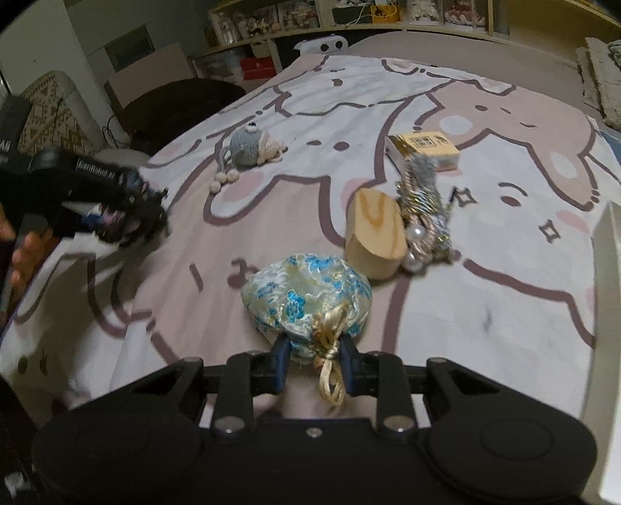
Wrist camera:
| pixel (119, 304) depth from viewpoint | 9.6 inches. |
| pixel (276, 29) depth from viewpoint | 43.1 inches. |
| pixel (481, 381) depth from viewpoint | 2.9 inches. |
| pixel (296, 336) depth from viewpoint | 5.1 inches. |
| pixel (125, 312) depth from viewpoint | 9.4 inches. |
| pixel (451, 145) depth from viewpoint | 11.2 inches. |
